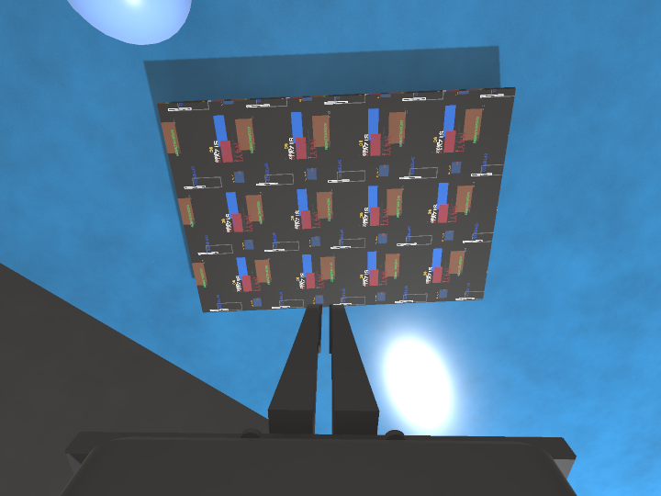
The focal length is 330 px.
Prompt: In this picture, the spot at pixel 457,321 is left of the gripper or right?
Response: Right.

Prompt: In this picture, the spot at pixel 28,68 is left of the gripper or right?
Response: Left.

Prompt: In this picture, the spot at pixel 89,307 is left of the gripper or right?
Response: Left.

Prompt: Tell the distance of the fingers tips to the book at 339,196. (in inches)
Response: 4.3 inches.

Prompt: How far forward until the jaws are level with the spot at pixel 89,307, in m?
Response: 0.122 meters.

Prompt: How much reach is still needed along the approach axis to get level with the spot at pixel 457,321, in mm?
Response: 128 millimeters.

